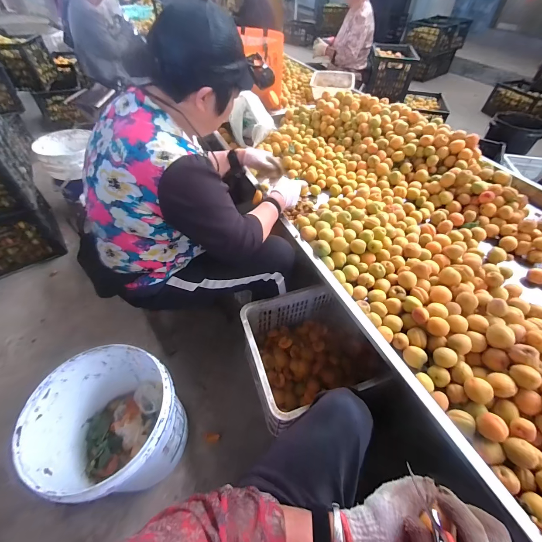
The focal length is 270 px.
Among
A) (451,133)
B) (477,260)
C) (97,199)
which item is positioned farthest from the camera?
(451,133)

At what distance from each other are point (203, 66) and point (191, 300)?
77.0 cm

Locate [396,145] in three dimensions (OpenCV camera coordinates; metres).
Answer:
(0.550, -0.552, 1.199)

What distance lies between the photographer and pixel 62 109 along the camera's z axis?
6.829ft

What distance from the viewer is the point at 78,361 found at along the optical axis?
2.278 ft

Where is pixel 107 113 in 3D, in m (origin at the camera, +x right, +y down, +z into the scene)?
(-0.373, -0.359, 0.623)

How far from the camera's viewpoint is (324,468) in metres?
0.485

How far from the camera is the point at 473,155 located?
1140mm

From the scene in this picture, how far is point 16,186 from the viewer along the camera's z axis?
3.523 feet

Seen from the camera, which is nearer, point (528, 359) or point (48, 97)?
point (528, 359)

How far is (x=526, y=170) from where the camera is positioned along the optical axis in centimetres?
185.7

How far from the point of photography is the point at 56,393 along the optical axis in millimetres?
678

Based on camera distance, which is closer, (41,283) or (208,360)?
(208,360)

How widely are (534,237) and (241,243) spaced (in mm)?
1006

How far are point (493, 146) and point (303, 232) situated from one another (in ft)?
6.067

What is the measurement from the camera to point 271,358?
0.934 meters

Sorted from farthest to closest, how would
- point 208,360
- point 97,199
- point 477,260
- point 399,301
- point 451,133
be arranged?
1. point 451,133
2. point 208,360
3. point 477,260
4. point 399,301
5. point 97,199

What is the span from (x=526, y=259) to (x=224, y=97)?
42.80 inches

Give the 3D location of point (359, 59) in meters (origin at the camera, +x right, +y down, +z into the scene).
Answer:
(0.719, -1.724, 2.220)

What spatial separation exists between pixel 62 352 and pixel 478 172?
1.754 meters

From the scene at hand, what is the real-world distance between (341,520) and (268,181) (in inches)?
40.94

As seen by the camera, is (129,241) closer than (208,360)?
Yes

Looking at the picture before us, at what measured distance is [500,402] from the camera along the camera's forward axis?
56.6cm
